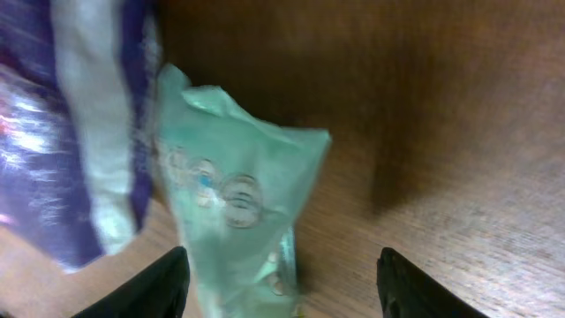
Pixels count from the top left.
1. How far from the camera would you say the teal packet at x=240, y=162 is? Round it. Use a full sentence.
Measured from the camera, the teal packet at x=240, y=162 is 10 centimeters away.
2. Please say if the teal packet at x=240, y=162 is on the left or right of the tool. Use a full sentence.
With respect to the fingers, the teal packet at x=240, y=162 is located on the left.
